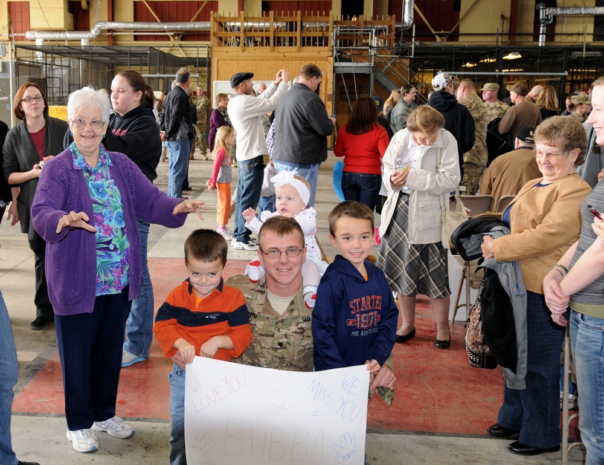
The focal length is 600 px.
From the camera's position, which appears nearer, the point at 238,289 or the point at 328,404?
the point at 328,404

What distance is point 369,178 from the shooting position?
5852 mm

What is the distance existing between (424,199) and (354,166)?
1721 mm

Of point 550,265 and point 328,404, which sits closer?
point 328,404

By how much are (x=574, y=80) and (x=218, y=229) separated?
16.2 metres

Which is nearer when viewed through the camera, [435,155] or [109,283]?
[109,283]

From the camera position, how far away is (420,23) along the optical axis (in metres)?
25.9

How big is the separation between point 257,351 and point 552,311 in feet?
4.07

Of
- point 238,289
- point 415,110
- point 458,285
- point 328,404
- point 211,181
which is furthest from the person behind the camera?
point 211,181

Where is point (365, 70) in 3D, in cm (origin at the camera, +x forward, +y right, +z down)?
(1931, 205, -521)

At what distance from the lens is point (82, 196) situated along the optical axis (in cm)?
271

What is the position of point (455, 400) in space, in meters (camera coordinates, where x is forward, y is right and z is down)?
(3.67, 0.94, 1.03)

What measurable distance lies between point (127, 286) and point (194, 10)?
25.6m

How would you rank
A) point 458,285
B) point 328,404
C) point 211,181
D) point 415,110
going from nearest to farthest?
point 328,404, point 415,110, point 458,285, point 211,181

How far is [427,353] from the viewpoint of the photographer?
4.38 m

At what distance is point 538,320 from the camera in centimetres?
296

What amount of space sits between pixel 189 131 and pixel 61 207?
6.65m

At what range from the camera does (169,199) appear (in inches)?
120

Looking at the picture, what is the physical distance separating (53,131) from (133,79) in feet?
3.85

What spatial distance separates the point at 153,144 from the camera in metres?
3.77

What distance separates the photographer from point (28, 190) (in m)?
4.53

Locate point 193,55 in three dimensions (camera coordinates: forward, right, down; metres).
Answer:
(25.06, -4.53, -7.36)

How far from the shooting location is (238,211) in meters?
7.22
